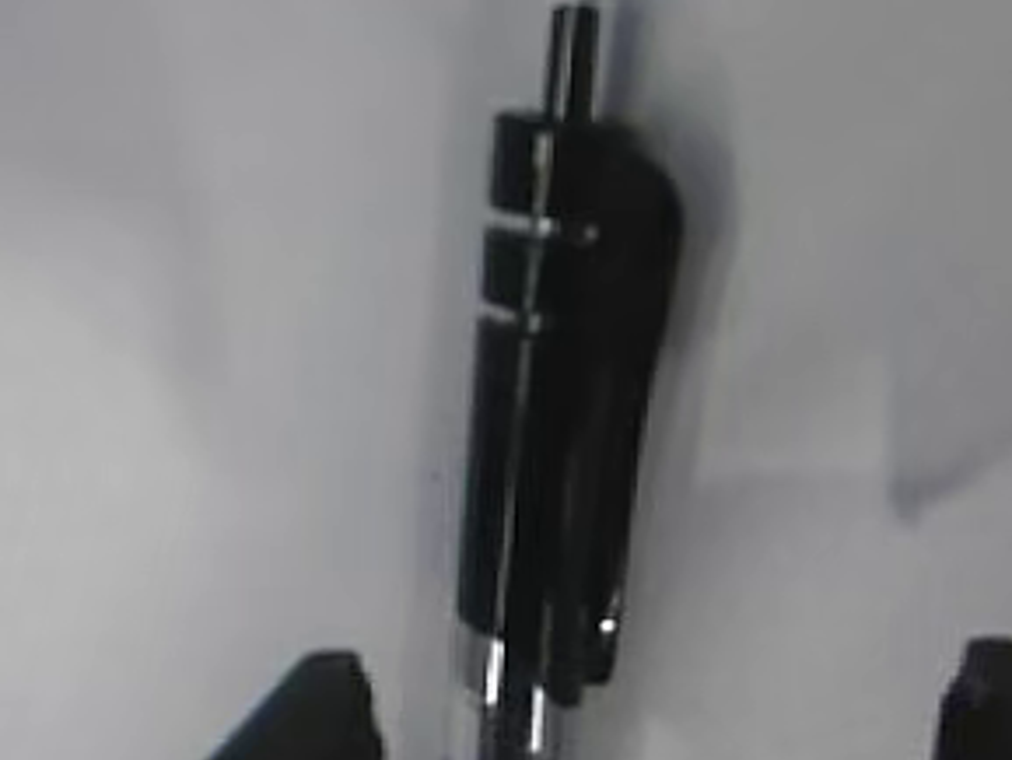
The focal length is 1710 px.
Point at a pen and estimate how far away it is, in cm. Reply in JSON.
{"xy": [537, 439], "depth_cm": 13.6}
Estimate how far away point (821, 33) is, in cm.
14.0
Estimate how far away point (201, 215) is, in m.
0.14
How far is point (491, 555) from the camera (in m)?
0.14
